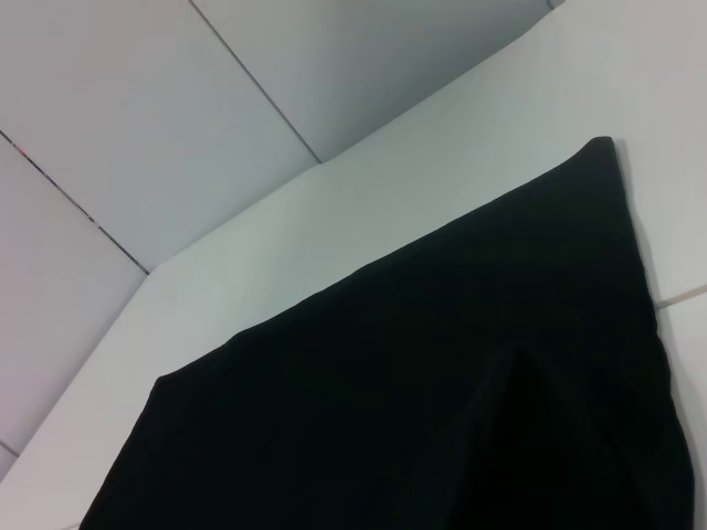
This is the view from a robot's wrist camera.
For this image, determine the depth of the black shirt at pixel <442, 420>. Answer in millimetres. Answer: 393 mm
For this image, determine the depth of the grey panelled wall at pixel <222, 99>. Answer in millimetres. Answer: 981 mm
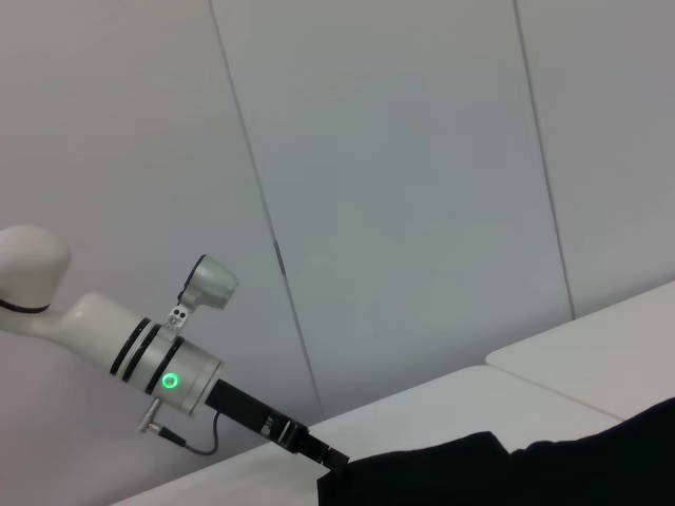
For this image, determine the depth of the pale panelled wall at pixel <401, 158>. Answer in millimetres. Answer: 838 mm
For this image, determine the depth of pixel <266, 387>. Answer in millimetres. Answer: 842 mm
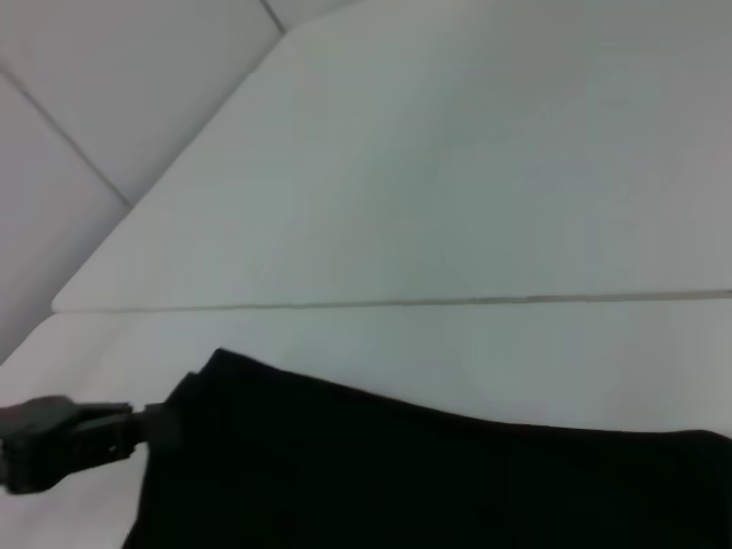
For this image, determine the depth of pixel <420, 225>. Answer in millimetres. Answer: 512 mm
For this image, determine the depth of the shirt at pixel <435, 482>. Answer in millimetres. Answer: 340 mm
